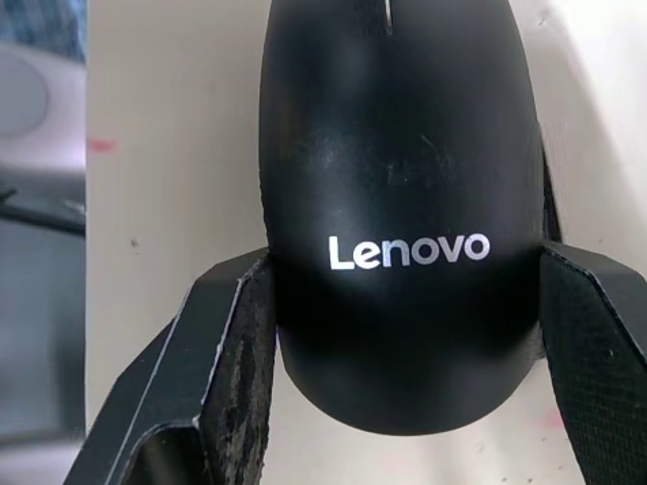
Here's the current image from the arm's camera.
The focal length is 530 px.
point (639, 63) camera range (cm): 16
point (616, 192) depth (cm): 15
viewer distance to point (358, 482) (cm): 14
farther one between point (606, 59) and point (7, 118): point (7, 118)
viewer distance to point (457, 341) (cm): 9
estimated depth of point (407, 268) (cm): 9
point (407, 268) / point (639, 63) distance (cm): 12
